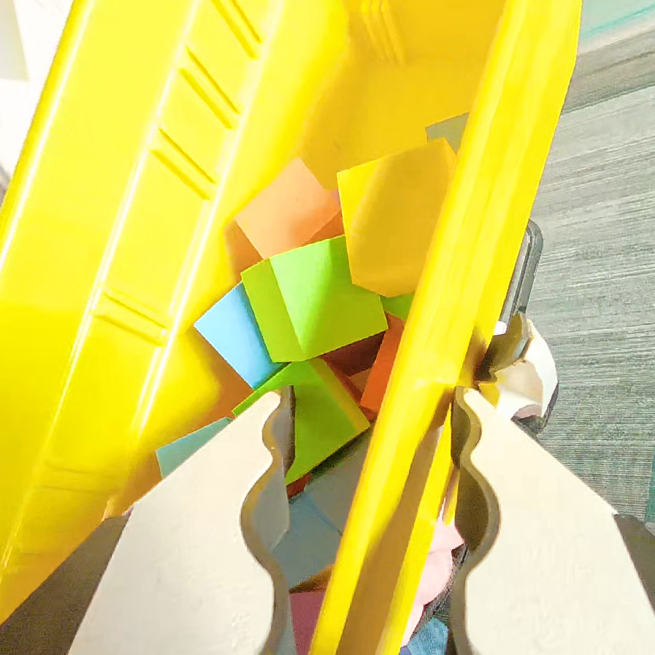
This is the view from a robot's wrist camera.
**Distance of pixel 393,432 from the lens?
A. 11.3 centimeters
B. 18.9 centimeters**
A.

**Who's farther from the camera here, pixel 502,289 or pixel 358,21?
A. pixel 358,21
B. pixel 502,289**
A.

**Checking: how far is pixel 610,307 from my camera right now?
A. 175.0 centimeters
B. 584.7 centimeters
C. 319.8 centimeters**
A.

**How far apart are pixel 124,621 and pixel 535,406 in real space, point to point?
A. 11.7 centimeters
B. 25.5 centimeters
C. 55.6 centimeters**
A.

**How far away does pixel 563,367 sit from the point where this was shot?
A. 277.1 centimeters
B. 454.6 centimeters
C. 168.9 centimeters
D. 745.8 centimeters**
C.

